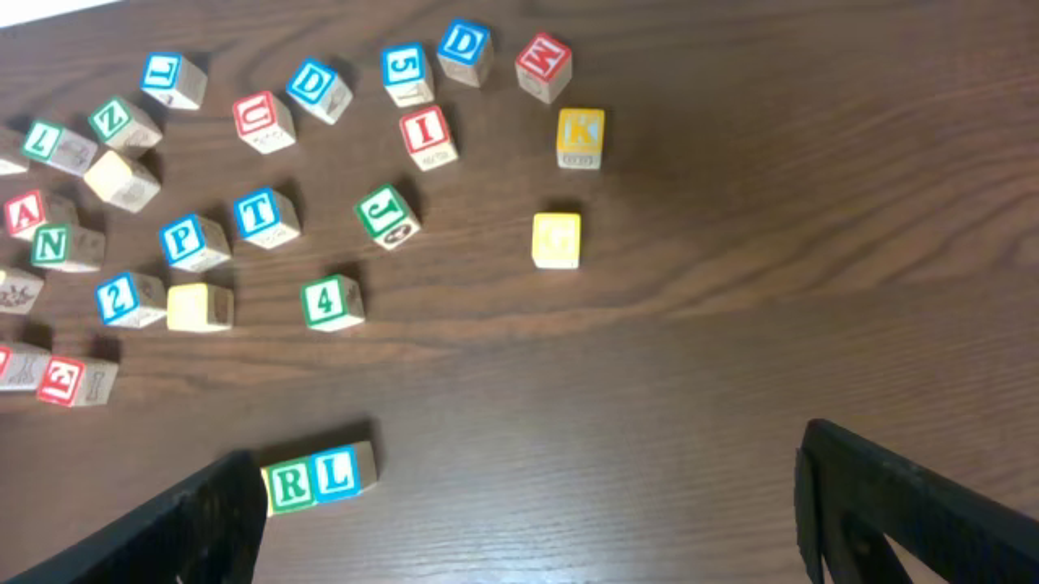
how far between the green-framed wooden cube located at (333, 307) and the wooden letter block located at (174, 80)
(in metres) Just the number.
0.226
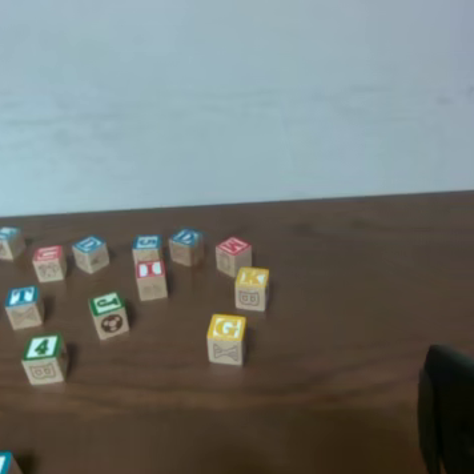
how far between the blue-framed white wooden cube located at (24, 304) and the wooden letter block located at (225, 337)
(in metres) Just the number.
0.202
